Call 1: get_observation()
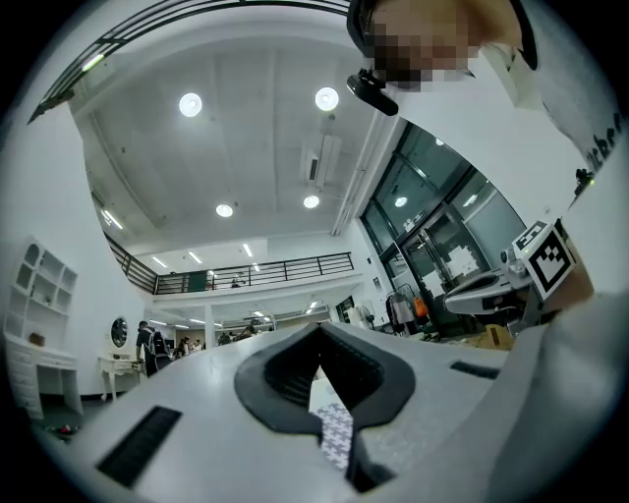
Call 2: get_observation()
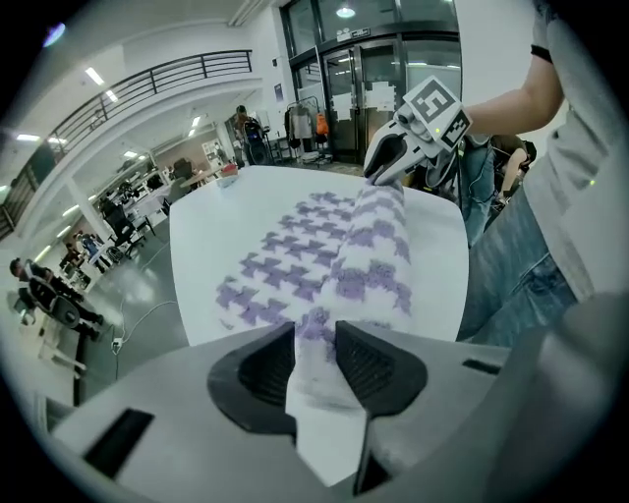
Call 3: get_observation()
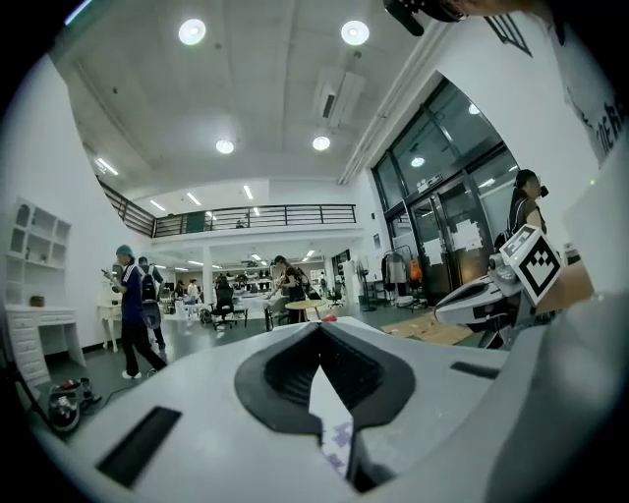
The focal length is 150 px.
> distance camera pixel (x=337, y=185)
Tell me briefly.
Roughly 5.50 meters from the viewpoint.
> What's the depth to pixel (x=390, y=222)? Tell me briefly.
It's about 4.48 meters away.
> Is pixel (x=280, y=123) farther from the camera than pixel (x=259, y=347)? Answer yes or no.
Yes
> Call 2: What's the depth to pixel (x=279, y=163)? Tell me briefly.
Maybe 4.01 meters.
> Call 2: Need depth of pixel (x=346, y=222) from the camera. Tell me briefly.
About 0.28 meters.
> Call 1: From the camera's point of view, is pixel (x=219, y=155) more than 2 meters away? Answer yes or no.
Yes
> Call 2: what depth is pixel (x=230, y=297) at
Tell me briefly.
Somewhere near 0.19 meters.
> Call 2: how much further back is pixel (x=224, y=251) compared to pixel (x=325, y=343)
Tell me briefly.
0.16 meters more distance.
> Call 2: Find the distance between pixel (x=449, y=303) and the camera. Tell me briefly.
The depth is 0.15 meters.
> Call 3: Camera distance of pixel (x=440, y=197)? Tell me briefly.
Somewhere near 2.89 meters.
